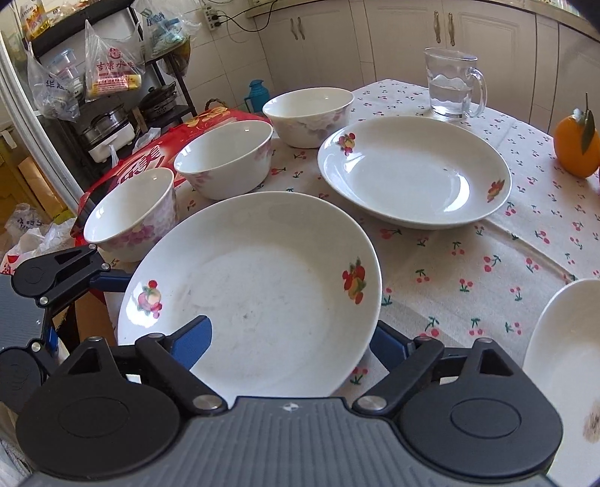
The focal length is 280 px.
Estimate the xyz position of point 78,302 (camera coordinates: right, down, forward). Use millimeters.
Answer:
(-528, 113, 544)

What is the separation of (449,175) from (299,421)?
10.83 inches

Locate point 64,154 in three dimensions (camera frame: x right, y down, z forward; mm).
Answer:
(-1128, -515, 982)

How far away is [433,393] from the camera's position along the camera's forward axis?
55 millimetres

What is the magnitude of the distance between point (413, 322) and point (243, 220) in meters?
0.152

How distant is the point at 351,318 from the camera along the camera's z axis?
152 millimetres

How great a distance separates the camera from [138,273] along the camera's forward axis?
19.8cm

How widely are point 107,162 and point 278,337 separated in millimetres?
1256

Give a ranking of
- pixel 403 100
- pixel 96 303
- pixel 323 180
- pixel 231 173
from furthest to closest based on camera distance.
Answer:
1. pixel 96 303
2. pixel 403 100
3. pixel 323 180
4. pixel 231 173

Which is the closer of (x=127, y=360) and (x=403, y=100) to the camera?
(x=127, y=360)

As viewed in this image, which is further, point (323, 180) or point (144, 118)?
point (144, 118)

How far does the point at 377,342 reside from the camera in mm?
117

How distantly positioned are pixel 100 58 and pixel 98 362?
127.1 centimetres

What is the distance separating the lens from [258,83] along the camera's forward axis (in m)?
1.404

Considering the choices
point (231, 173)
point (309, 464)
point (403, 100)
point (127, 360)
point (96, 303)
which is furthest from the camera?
point (96, 303)

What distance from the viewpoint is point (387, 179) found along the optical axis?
254 mm

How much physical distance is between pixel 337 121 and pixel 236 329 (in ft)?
0.772

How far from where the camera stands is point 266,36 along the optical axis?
4.454 ft

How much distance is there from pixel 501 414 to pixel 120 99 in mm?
1682

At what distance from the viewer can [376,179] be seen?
25.7 cm

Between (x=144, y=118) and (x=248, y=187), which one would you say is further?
(x=144, y=118)

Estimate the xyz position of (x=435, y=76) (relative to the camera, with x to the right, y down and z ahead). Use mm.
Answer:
(198, -247, 283)

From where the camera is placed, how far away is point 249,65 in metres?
1.492
